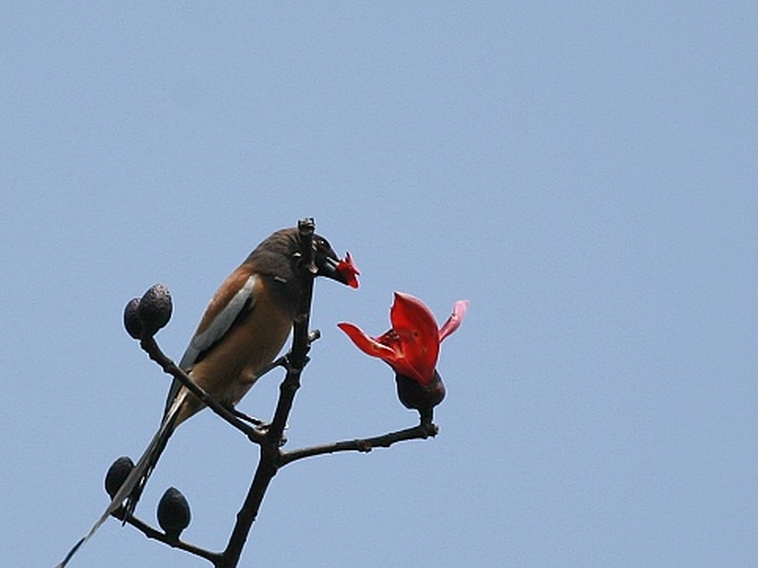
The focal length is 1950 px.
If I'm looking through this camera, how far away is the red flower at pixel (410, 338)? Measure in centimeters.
168.0cm.
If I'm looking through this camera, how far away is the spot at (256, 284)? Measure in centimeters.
233.4cm.
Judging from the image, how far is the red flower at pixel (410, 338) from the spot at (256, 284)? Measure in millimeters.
676mm.
